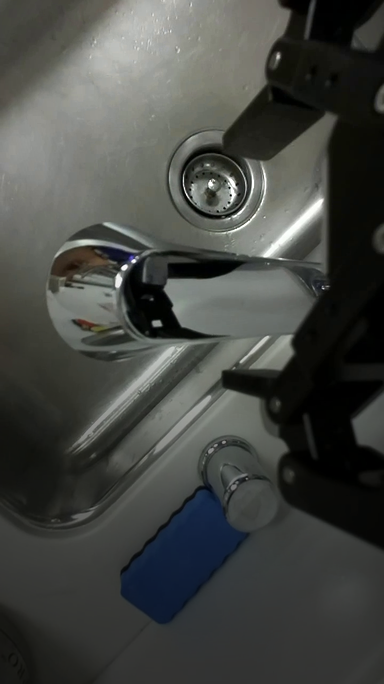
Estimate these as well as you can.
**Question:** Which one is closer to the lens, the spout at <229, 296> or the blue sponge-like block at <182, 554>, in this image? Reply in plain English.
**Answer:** The spout sits closer.

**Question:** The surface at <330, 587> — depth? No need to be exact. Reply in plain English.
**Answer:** Close to 0.25 m.

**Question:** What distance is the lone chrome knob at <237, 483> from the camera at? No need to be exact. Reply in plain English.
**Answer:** I'd estimate 0.29 m.

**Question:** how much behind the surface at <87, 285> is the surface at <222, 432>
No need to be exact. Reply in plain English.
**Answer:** 0.19 m.

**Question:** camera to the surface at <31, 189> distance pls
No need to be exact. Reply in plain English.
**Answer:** Roughly 0.43 m.

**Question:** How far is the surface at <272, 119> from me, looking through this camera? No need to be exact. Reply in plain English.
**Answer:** It's 0.13 m away.

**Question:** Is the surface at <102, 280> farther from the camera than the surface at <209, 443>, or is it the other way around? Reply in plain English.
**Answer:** The farther one is the surface at <209, 443>.

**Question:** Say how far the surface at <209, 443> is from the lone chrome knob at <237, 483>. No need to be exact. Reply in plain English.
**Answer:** Close to 0.06 m.

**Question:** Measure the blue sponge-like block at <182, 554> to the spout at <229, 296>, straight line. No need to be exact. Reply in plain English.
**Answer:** roughly 0.26 m

